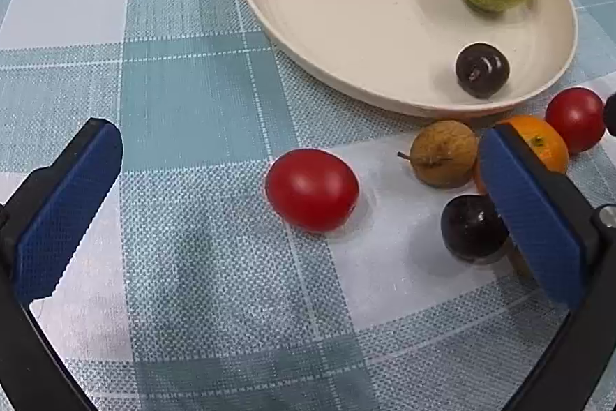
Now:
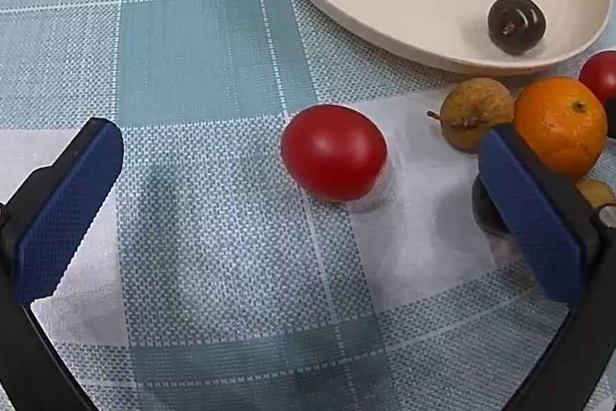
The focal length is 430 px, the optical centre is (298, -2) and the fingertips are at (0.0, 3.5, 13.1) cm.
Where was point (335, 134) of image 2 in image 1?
[313, 174]
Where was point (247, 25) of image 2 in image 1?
[235, 81]
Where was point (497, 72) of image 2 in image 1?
[463, 115]
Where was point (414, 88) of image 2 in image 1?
[387, 133]
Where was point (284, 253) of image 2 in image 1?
[271, 279]
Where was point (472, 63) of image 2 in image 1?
[439, 108]
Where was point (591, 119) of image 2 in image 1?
[549, 151]
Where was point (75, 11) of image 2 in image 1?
[81, 69]
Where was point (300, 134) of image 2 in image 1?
[282, 174]
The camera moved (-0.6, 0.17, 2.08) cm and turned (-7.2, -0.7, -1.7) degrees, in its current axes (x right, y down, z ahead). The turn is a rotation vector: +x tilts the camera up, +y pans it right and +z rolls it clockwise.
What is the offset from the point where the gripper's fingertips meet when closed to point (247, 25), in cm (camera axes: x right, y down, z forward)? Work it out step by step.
Match in image 1: (235, 81)
Lens distortion: small
Without the rotation = (235, 81) rotated by (7.2, 0.7, 1.7) degrees = (240, 24)
Disparity in x = 240 - 247 = -7 px, too small to triangulate
Estimated depth: about 17.4 cm
Right of the camera = (x - centre x) * depth / focal length = (247 - 298) * 17.4 / 430 = -2.1 cm
Down from the camera = (y - centre y) * depth / focal length = (25 - (-2)) * 17.4 / 430 = 1.1 cm
From the fingertips = (right, down, depth) - fingertips = (-2.1, 1.1, 17.4) - (0.0, 3.5, 13.1) = (-2.1, -2.4, 4.3) cm
Is that point where the fingertips would close? no
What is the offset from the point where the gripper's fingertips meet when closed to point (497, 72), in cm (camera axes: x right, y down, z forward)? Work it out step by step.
Match in image 1: (463, 115)
Lens distortion: too large to triangulate
Estimated depth: about 14.2 cm
Right of the camera: about 7.2 cm
Down from the camera: about 2.7 cm
From the fingertips = (right, down, depth) - fingertips = (7.2, 2.7, 14.2) - (0.0, 3.5, 13.1) = (7.2, -0.8, 1.1) cm
Is that point where the fingertips would close? no
